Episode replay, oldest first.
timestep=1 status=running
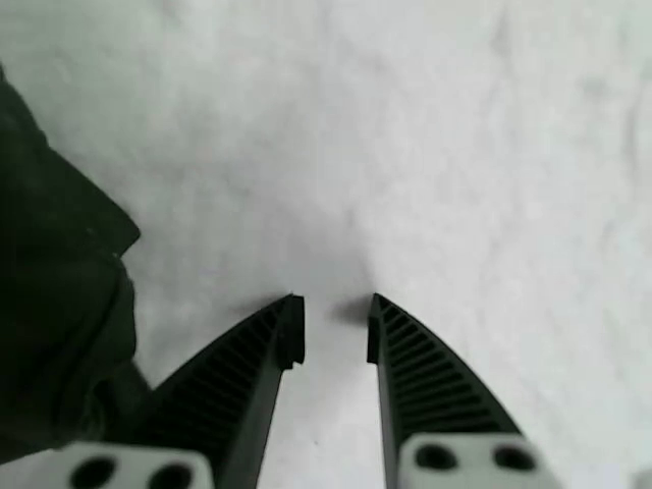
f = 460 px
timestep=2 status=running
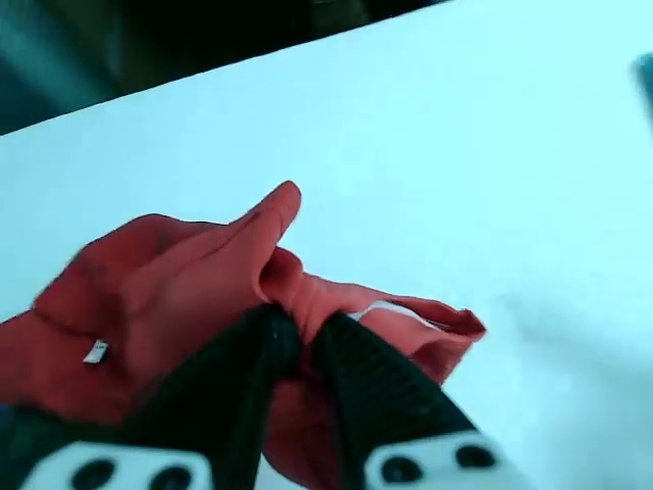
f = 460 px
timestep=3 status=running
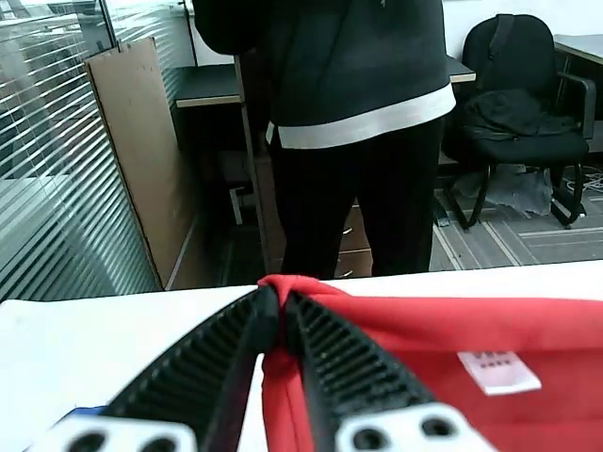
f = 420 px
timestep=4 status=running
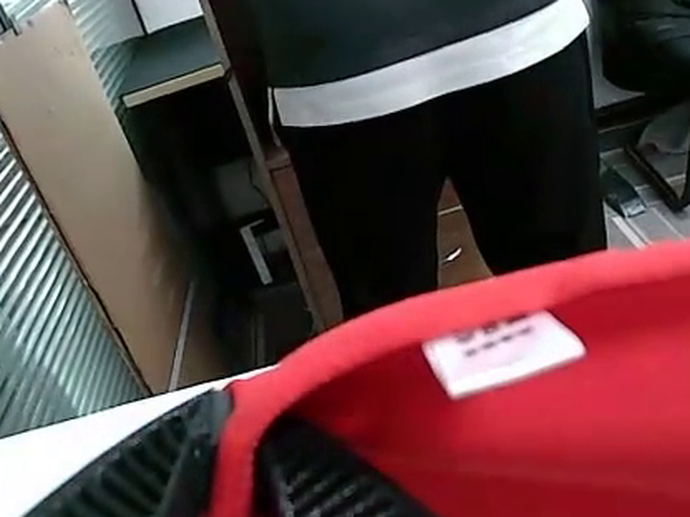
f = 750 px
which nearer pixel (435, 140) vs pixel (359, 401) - pixel (359, 401)
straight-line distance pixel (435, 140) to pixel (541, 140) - 12 cm
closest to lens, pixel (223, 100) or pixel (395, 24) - pixel (395, 24)
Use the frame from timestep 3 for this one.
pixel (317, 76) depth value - 74 cm
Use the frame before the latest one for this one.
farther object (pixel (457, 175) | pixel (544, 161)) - pixel (457, 175)
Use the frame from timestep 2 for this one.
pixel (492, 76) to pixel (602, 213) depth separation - 7 cm
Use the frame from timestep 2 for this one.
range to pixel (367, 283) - 37 cm
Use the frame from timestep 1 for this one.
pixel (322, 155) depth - 13 cm
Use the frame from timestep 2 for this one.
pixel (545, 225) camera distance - 37 cm
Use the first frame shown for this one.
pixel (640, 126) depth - 14 cm
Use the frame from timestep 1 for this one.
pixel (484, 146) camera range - 14 cm
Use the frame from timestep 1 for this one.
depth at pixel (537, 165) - 14 cm
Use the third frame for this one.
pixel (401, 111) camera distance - 77 cm
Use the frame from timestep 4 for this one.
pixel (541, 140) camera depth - 86 cm
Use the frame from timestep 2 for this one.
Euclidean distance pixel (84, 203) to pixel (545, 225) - 42 cm
